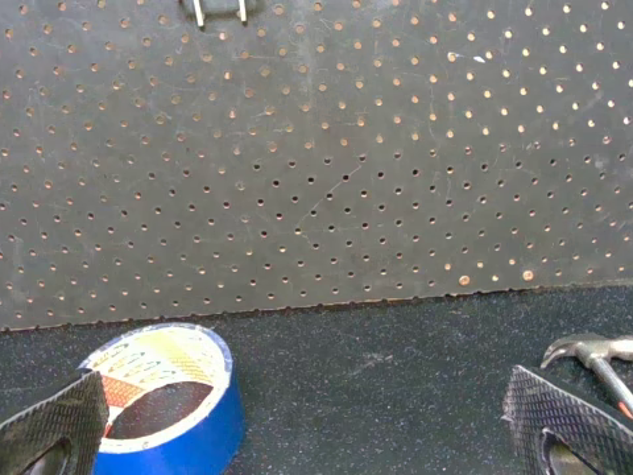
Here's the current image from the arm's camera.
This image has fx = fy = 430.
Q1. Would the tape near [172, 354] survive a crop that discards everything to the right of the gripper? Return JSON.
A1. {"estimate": "yes"}

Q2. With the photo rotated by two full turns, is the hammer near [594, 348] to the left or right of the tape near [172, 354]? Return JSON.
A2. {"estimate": "right"}

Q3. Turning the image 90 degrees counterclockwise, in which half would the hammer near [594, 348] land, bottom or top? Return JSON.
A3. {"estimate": "top"}

